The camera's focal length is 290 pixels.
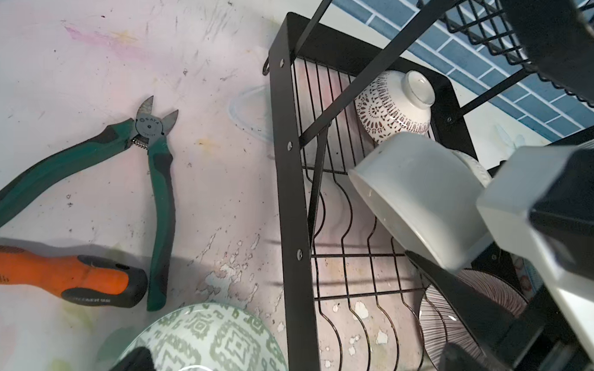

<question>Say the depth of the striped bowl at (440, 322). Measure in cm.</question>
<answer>Somewhere near 33 centimeters.</answer>
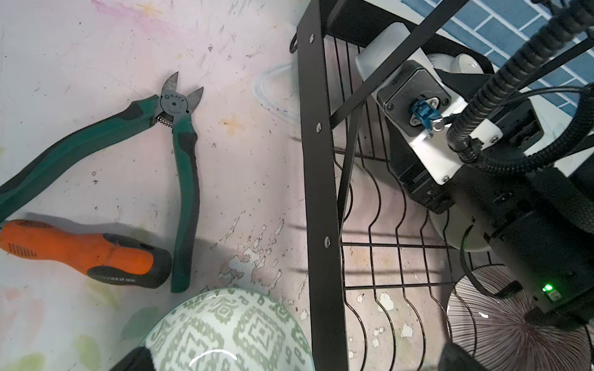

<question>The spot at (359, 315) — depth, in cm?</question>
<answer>I'd say 28 centimeters.</answer>
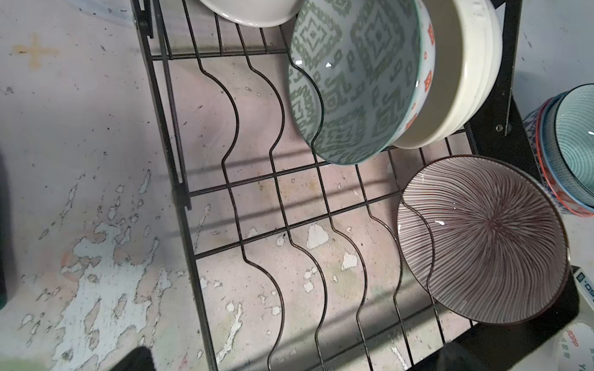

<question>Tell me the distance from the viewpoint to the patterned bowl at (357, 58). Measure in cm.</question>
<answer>Depth: 23 centimeters.</answer>
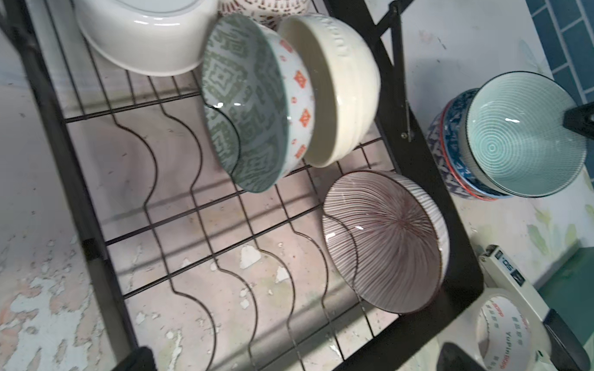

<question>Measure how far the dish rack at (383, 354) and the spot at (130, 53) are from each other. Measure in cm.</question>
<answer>Looks like 30 centimeters.</answer>
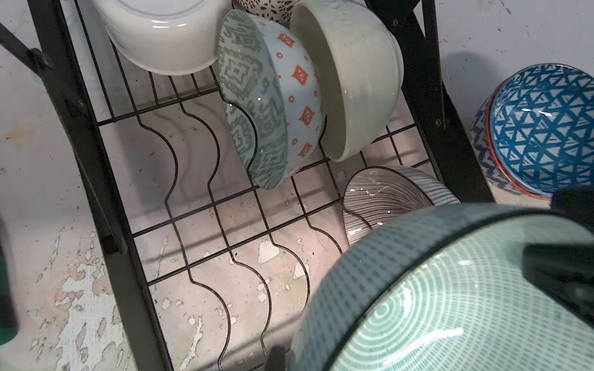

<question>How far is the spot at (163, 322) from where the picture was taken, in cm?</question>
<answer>It's roughly 24 centimeters from the lens.</answer>
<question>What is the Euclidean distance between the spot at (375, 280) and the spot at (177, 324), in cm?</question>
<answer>I get 23 centimeters.</answer>
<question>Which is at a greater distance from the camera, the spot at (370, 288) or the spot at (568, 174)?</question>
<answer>The spot at (568, 174), I'd say.</answer>
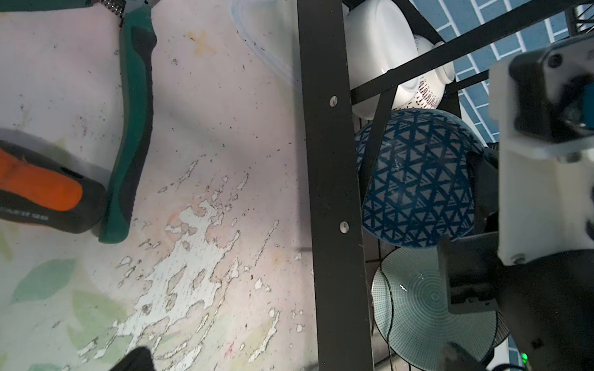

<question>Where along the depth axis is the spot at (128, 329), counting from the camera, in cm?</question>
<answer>17 centimeters from the camera.</answer>
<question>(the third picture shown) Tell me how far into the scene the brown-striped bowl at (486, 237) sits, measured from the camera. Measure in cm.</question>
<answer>I'd say 24 centimeters.</answer>
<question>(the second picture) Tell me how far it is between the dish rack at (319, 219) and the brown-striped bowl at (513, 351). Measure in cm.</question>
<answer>It's about 24 centimeters.</answer>
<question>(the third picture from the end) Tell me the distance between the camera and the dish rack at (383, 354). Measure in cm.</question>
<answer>Depth: 24 centimeters.</answer>
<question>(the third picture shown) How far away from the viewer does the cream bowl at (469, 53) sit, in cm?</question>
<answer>It's roughly 17 centimeters from the lens.</answer>
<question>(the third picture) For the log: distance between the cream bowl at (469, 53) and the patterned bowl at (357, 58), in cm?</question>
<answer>~9 centimeters</answer>
